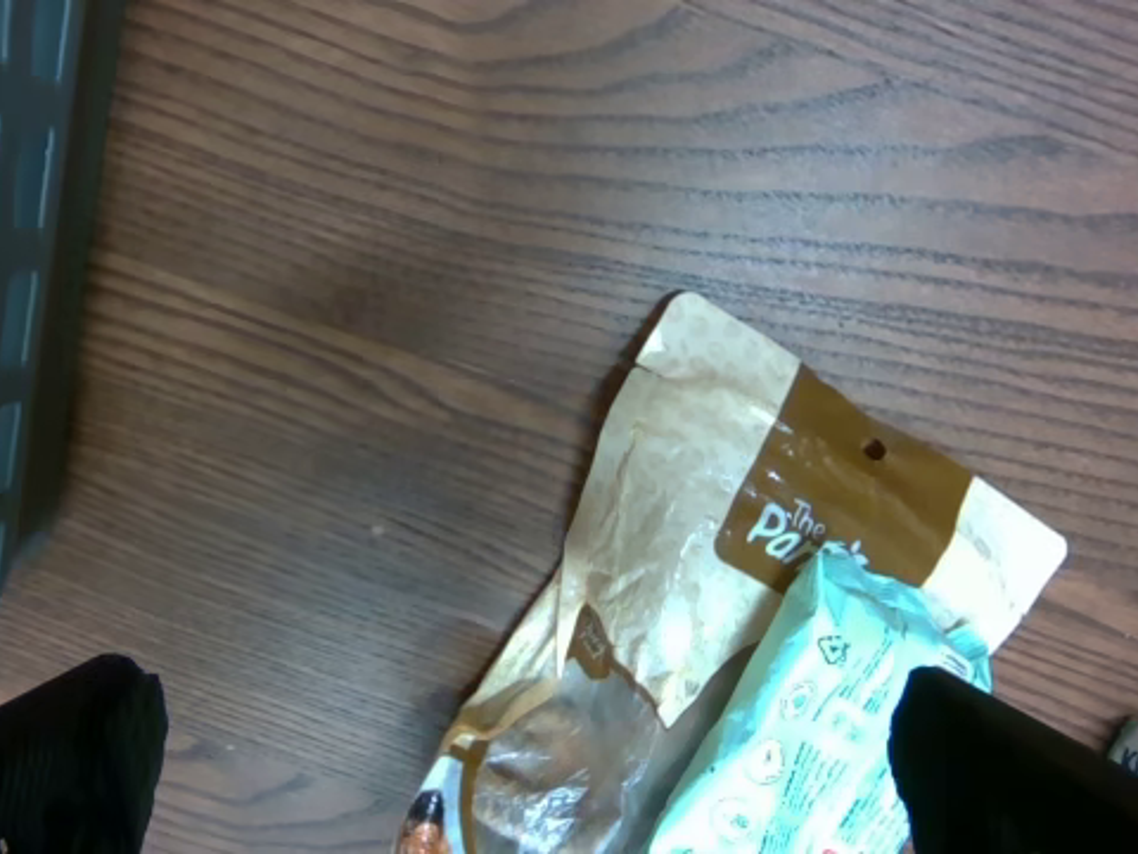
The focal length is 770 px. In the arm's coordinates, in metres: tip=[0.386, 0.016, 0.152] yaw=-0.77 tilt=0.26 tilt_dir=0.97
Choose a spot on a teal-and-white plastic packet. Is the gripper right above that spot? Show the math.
Teal-and-white plastic packet: pixel (785, 786)
Going straight down, the gripper lands at: (536, 439)
Error right in the picture ≈ 0.072 m
Error up in the picture ≈ -0.087 m
Picture right, in the arm's axes = (cos(yaw), sin(yaw)) = (cos(-0.77), sin(-0.77)) = (0.718, -0.696)
Picture up, in the arm's axes = (-sin(yaw), cos(yaw)) = (0.696, 0.718)
Move = error right × picture right + error up × picture up = 0.072 × (0.718, -0.696) + (-0.087) × (0.696, 0.718) = (-0.009, -0.113) m
New position = tip + move = (0.386, 0.016) + (-0.009, -0.113) = (0.377, -0.097) m
Length of the move = √((-0.009)² + (-0.113)²) = 0.113 m
Lined up (within 0.02 m)? 0.113 ≥ 0.02, so no
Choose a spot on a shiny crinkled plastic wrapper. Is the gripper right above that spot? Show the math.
Shiny crinkled plastic wrapper: pixel (747, 473)
Going straight down, the gripper lands at: (536, 439)
Error right in the picture ≈ 0.061 m
Error up in the picture ≈ -0.003 m
Picture right, in the arm's axes = (cos(yaw), sin(yaw)) = (cos(-0.77), sin(-0.77)) = (0.718, -0.696)
Picture up, in the arm's axes = (-sin(yaw), cos(yaw)) = (0.696, 0.718)
Move = error right × picture right + error up × picture up = 0.061 × (0.718, -0.696) + (-0.003) × (0.696, 0.718) = (0.042, -0.045) m
New position = tip + move = (0.386, 0.016) + (0.042, -0.045) = (0.428, -0.029) m
Length of the move = √(0.042² + (-0.045)²) = 0.062 m
Lined up (within 0.02 m)? 0.062 ≥ 0.02, so no
